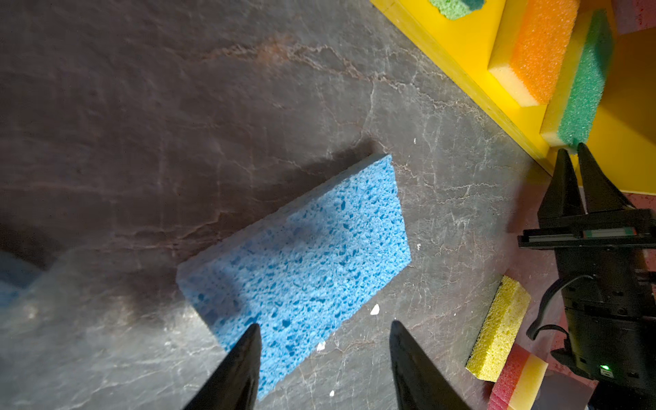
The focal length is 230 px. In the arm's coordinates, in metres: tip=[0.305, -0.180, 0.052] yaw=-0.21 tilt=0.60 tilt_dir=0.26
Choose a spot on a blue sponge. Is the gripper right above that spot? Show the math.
Blue sponge: at (299, 269)
Going straight down, the gripper lands at: (294, 299)
Offset right in the image ≈ 0.003 m
Offset up in the image ≈ 0.015 m
Image right, in the arm's axes = (cos(yaw), sin(yaw)) = (cos(-0.21), sin(-0.21)) = (0.978, -0.208)
Image up, in the arm's axes = (-sin(yaw), cos(yaw)) = (0.208, 0.978)
Move = offset right · image right + offset up · image up = 0.003 · (0.978, -0.208) + 0.015 · (0.208, 0.978) = (0.006, 0.014) m
Goal = tip + move = (0.305, -0.180) + (0.006, 0.014) = (0.311, -0.166) m
Distance to move = √(0.006² + 0.014²) = 0.015 m
Lined up (within 0.02 m)? 0.015 < 0.02, so yes
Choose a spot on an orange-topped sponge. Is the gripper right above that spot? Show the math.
Orange-topped sponge: at (534, 33)
Going straight down, the gripper lands at: (294, 299)
Offset right in the image ≈ 0.178 m
Offset up in the image ≈ 0.144 m
Image right, in the arm's axes = (cos(yaw), sin(yaw)) = (cos(-0.21), sin(-0.21)) = (0.978, -0.208)
Image up, in the arm's axes = (-sin(yaw), cos(yaw)) = (0.208, 0.978)
Move = offset right · image right + offset up · image up = 0.178 · (0.978, -0.208) + 0.144 · (0.208, 0.978) = (0.204, 0.104) m
Goal = tip + move = (0.305, -0.180) + (0.204, 0.104) = (0.509, -0.076) m
Distance to move = √(0.204² + 0.104²) = 0.229 m
Lined up (within 0.02 m)? 0.229 ≥ 0.02, so no
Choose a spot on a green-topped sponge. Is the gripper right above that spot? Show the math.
Green-topped sponge: at (570, 114)
Going straight down, the gripper lands at: (294, 299)
Offset right in the image ≈ 0.295 m
Offset up in the image ≈ 0.102 m
Image right, in the arm's axes = (cos(yaw), sin(yaw)) = (cos(-0.21), sin(-0.21)) = (0.978, -0.208)
Image up, in the arm's axes = (-sin(yaw), cos(yaw)) = (0.208, 0.978)
Move = offset right · image right + offset up · image up = 0.295 · (0.978, -0.208) + 0.102 · (0.208, 0.978) = (0.310, 0.038) m
Goal = tip + move = (0.305, -0.180) + (0.310, 0.038) = (0.615, -0.142) m
Distance to move = √(0.310² + 0.038²) = 0.312 m
Lined up (within 0.02 m)? 0.312 ≥ 0.02, so no
